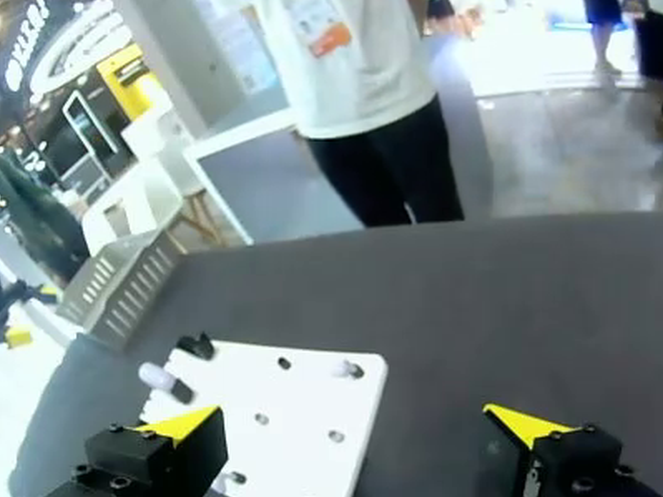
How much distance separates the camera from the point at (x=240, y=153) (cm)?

around 168.2 cm

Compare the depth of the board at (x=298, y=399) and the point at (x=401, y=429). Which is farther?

the board at (x=298, y=399)

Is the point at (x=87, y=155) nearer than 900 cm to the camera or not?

yes

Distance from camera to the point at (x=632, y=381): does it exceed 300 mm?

no

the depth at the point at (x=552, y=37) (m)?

around 2.117 m

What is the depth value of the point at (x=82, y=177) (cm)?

around 450.9 cm

